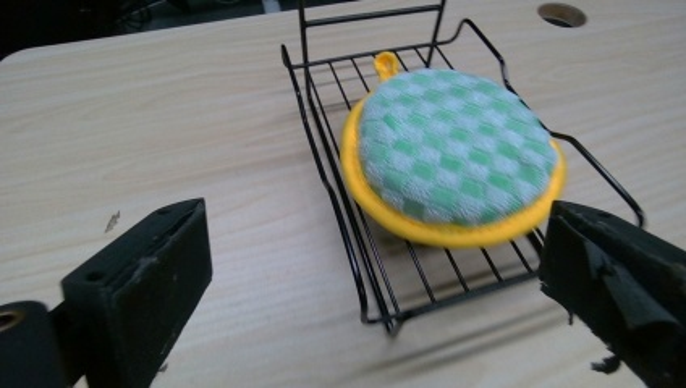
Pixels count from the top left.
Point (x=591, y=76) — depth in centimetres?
About 31 cm.

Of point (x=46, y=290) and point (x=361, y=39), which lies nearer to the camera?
Point (x=46, y=290) is closer.

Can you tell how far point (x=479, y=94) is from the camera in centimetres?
Around 20 cm.

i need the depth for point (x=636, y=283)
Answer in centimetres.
I'd estimate 7 cm.

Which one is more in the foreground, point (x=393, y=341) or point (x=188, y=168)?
Point (x=393, y=341) is closer.

